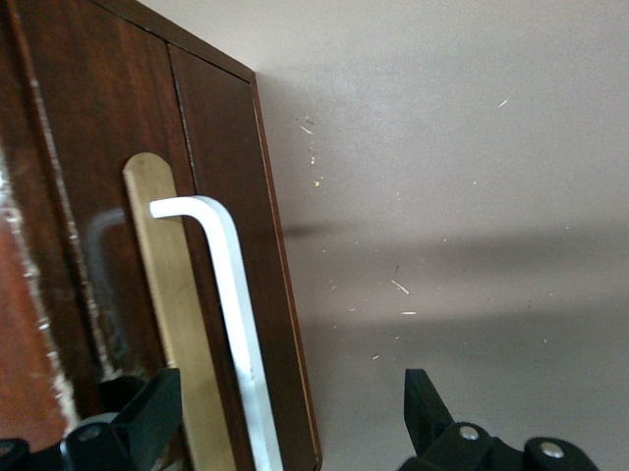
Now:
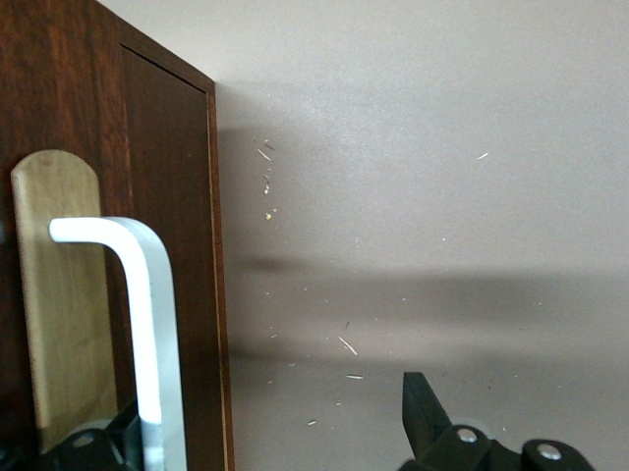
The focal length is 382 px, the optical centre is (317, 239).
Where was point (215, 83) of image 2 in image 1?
[255, 73]
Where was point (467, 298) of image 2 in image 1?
[501, 232]
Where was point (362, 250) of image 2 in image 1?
[403, 202]
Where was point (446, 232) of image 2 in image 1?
[476, 175]
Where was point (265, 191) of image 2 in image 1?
[312, 162]
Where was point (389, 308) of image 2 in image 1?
[433, 249]
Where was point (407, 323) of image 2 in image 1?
[450, 260]
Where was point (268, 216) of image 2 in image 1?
[317, 183]
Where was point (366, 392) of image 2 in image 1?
[420, 325]
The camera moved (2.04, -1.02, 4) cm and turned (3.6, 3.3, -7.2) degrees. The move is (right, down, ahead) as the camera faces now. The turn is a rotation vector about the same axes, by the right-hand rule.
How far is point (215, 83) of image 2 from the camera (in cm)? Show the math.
Same point in image 1: (255, 73)
Lens distortion: small
Without the rotation = (255, 73) rotated by (-3.6, -3.3, 7.2) degrees = (254, 92)
Disparity in x = 254 − 215 = 39 px
Pixels from centre = 254 − 317 = -63 px
Depth = (focal length × move right − pixels from centre × move ahead) ÷ disparity = (382 × 2.04 − (-63) × 4) ÷ 39 = (779.28 − (-252)) ÷ 39 = 1031.28 ÷ 39 = 26.4 cm
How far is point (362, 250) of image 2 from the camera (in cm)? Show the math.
Same point in image 1: (403, 202)
Lens distortion: small
Without the rotation = (403, 202) rotated by (-3.6, -3.3, 7.2) degrees = (382, 236)
Disparity in x = 382 − 362 = 20 px
Pixels from centre = 382 − 317 = 65 px
Depth = (focal length × move right − pixels from centre × move ahead) ÷ disparity = (382 × 2.04 − 65 × 4) ÷ 20 = (779.28 − 260) ÷ 20 = 519.28 ÷ 20 = 26.0 cm
